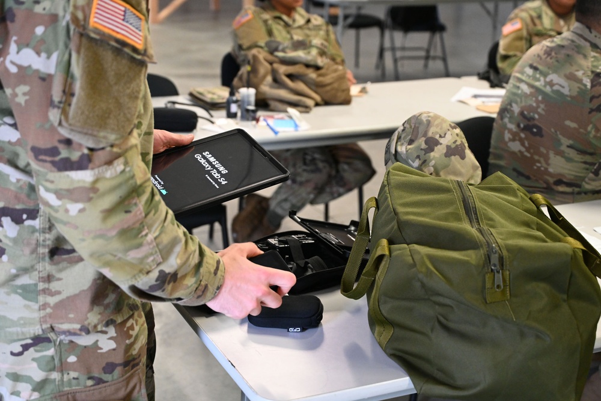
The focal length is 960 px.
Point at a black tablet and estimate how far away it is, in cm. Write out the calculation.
Pixel: (214, 171)
Edges: (152, 183), (276, 160)
Size in pixels = sqrt((276 - 152)^2 + (183 - 160)^2) = 126 px
Physical size: about 22.7 cm
Depth = focal length * physical size / size in pixels = 960 * 22.7 / 126 = 173.0 cm
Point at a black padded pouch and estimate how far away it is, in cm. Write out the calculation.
Pixel: (305, 260)
Edges: (261, 238), (340, 279)
Size in pixels = sqrt((340 - 261)^2 + (279 - 238)^2) = 89 px
Physical size: about 17.1 cm
Depth = focal length * physical size / size in pixels = 960 * 17.1 / 89 = 184.4 cm
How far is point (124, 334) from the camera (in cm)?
153.7
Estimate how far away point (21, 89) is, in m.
1.412
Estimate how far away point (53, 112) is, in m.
1.401
